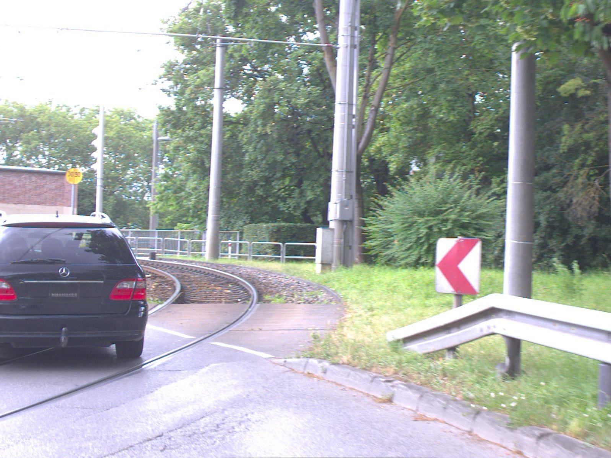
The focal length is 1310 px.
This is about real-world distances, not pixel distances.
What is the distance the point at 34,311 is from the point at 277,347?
10.8ft

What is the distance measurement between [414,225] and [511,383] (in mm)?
21310

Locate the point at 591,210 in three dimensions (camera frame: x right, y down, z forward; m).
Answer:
(7.70, -0.51, 35.14)

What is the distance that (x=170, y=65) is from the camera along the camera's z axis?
51814 millimetres

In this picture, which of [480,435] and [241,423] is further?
[241,423]

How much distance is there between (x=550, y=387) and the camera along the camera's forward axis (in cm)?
917

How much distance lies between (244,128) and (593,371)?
139 feet

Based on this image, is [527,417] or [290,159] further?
[290,159]

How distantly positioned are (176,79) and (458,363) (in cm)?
4330

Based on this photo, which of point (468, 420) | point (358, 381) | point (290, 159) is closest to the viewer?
point (468, 420)

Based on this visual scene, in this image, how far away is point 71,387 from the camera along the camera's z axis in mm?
11095

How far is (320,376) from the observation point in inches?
462

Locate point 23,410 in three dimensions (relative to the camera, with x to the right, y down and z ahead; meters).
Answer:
(-2.11, 1.35, 9.81)

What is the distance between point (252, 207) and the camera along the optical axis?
51.9 meters

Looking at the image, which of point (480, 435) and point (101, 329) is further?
point (101, 329)

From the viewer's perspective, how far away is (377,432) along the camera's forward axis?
8.85 m

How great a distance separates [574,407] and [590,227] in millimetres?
29326

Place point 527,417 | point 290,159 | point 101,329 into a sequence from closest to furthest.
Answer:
1. point 527,417
2. point 101,329
3. point 290,159

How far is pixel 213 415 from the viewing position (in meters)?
9.64

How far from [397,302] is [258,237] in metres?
31.4

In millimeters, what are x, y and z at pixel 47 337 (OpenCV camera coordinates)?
(-2301, 958, 11683)

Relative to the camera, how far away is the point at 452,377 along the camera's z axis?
1047cm

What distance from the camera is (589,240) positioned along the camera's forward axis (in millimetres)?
37925
